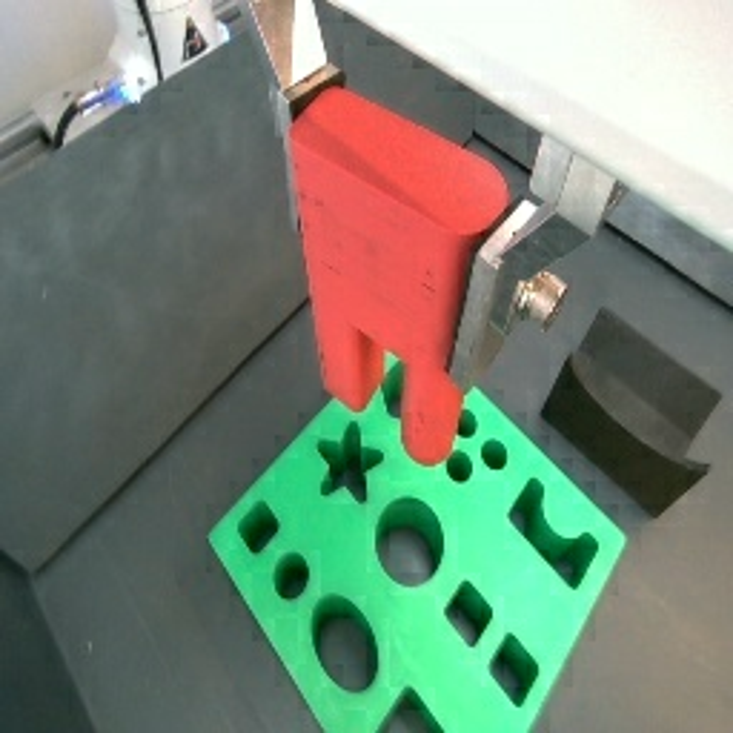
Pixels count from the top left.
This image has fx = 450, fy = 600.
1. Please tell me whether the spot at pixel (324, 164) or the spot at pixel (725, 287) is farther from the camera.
the spot at pixel (725, 287)
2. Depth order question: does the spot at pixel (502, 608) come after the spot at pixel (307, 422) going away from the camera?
no
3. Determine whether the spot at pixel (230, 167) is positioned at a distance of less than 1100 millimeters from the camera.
yes
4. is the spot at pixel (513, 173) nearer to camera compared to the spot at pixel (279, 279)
no
